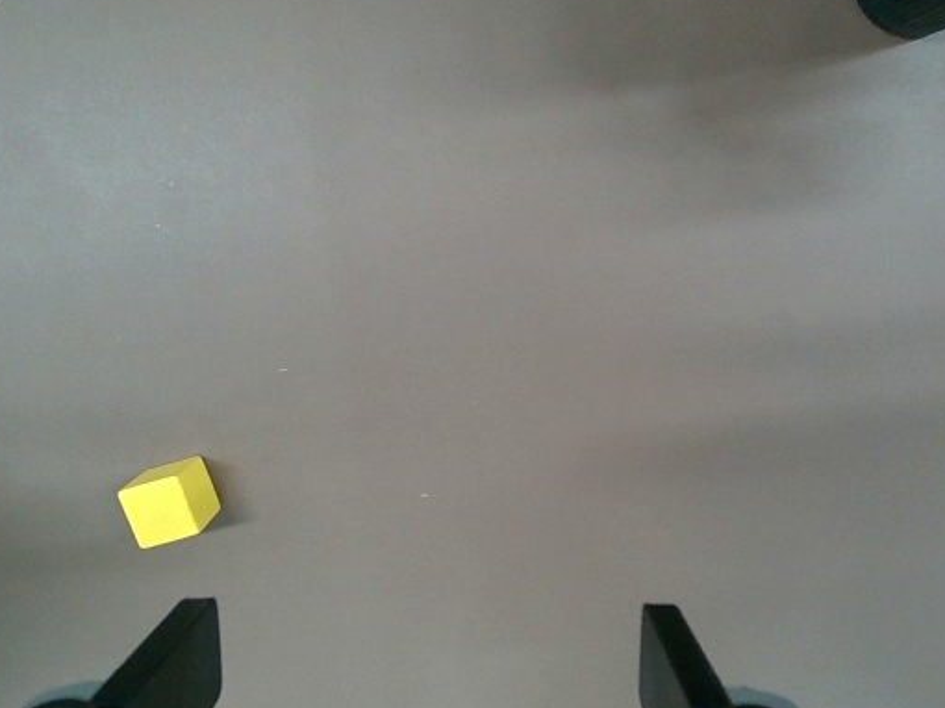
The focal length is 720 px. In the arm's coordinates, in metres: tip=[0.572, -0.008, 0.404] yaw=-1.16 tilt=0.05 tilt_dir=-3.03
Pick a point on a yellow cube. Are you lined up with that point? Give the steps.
Yellow cube: pixel (169, 505)
Where the gripper would land: (473, 351)
Offset right in the image: about -0.228 m
Offset up in the image: about -0.106 m
Image right, in the arm's axes = (cos(yaw), sin(yaw)) = (cos(-1.16), sin(-1.16)) = (0.399, -0.917)
Image up, in the arm's axes = (-sin(yaw), cos(yaw)) = (0.917, 0.399)
Move = offset right * image right + offset up * image up = -0.228 * (0.399, -0.917) + (-0.106) * (0.917, 0.399) = (-0.188, 0.167) m
New position = tip + move = (0.572, -0.008) + (-0.188, 0.167) = (0.384, 0.159) m
Distance to move = sqrt((-0.188)^2 + 0.167^2) = 0.251 m
Lined up (within 0.02 m)? 0.251 >= 0.02, so no
